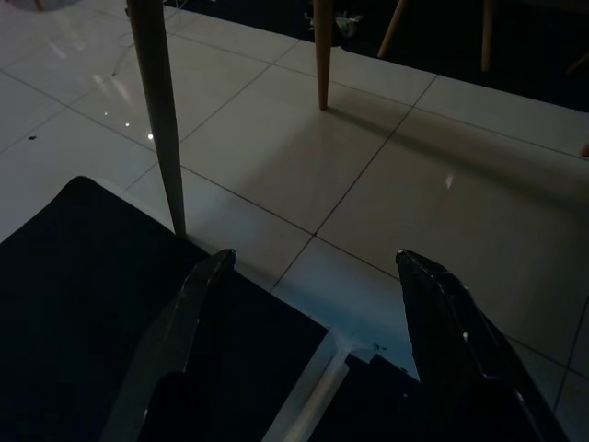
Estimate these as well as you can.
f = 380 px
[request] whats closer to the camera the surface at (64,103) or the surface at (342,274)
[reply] the surface at (342,274)
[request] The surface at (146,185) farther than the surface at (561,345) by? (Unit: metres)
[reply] approx. 0.333 m
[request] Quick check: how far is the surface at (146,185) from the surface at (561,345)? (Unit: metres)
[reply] approx. 1.099 m
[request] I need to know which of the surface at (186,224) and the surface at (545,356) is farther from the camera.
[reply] the surface at (186,224)
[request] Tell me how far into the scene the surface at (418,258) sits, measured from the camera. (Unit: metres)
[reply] approx. 0.101 m
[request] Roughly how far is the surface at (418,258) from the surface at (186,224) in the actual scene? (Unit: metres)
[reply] approx. 0.955 m
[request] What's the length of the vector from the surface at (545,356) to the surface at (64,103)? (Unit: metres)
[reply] approx. 1.694 m
